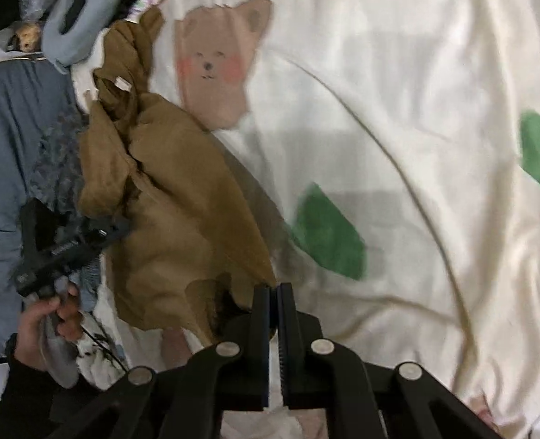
Which has more distance from the camera: the cream bedsheet at 408,89 or pixel 464,313?
the cream bedsheet at 408,89
Please report the distance between the lens and pixel 357,47.
18.2 cm
please estimate depth for pixel 395,104
16.9 cm
What's the depth of pixel 412,335 in this frame?
16.5 cm
Say which is more distant from the camera: pixel 383,330 or pixel 319,96.
pixel 319,96
